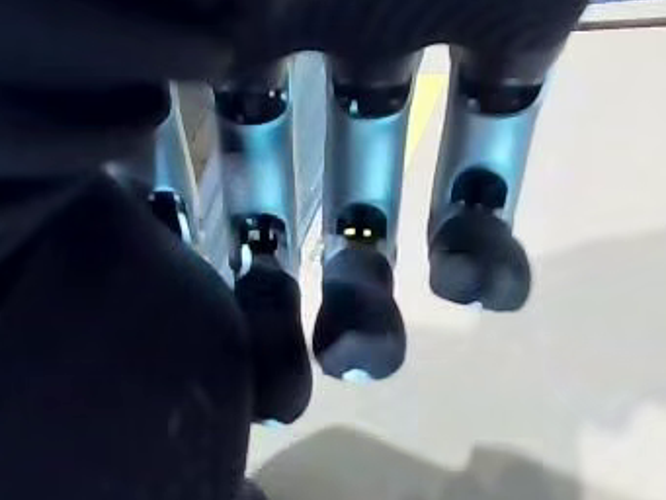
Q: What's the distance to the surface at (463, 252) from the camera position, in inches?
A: 4.6in
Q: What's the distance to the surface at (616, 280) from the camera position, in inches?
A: 9.7in
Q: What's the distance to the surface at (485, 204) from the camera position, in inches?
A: 5.0in
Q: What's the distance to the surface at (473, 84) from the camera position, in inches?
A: 4.4in
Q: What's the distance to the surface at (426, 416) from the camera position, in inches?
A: 11.1in
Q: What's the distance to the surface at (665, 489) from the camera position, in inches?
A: 8.3in
